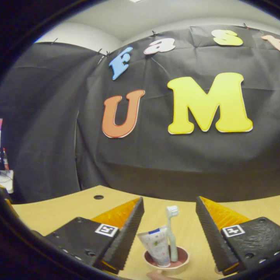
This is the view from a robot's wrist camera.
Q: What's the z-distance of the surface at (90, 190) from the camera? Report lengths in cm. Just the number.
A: 68.7
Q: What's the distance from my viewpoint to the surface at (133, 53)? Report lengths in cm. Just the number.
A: 80.0
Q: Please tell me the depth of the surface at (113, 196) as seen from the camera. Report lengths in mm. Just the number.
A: 613
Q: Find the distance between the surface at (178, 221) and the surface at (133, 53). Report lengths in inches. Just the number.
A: 49.3
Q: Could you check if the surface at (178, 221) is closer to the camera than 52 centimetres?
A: Yep
